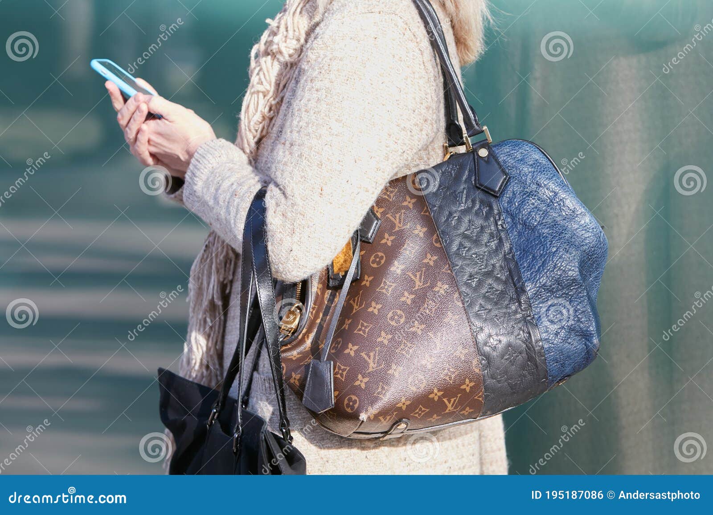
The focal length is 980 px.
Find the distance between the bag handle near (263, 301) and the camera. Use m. Around 1.208 m
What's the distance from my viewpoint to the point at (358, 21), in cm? Around 122.1 cm
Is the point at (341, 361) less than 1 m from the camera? No
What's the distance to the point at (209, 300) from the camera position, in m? Around 1.458 m
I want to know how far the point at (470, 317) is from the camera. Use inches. Around 47.8 in
